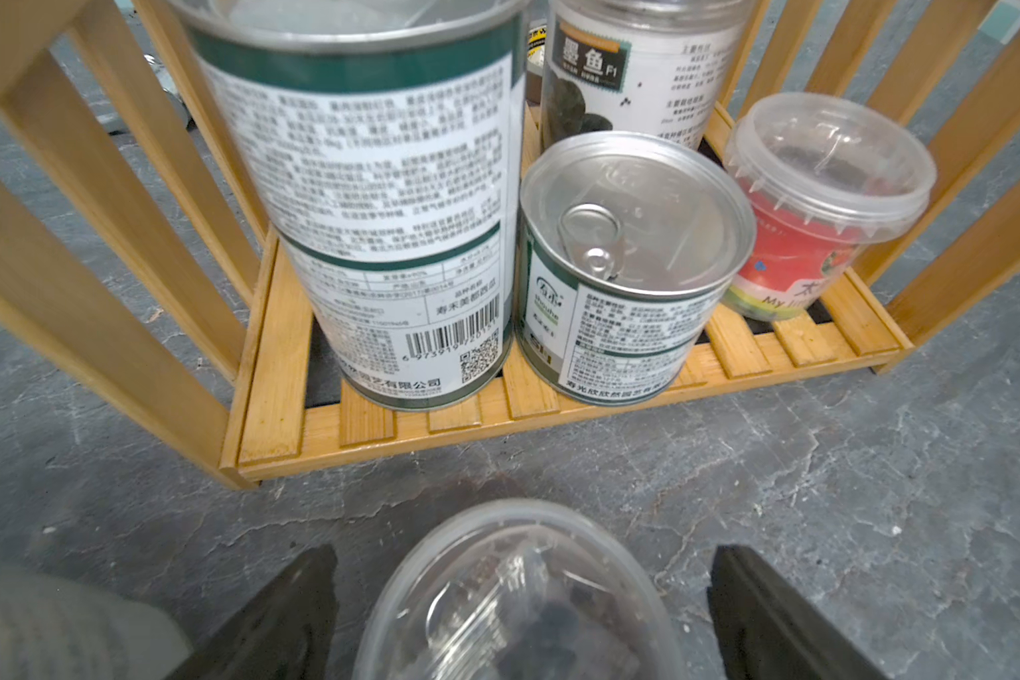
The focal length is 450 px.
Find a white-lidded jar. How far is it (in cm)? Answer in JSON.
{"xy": [853, 160], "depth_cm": 16.6}
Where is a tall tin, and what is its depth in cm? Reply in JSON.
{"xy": [358, 44], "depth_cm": 7.2}
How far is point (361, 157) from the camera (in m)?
0.08
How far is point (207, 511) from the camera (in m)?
0.16
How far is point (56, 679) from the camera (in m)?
0.09
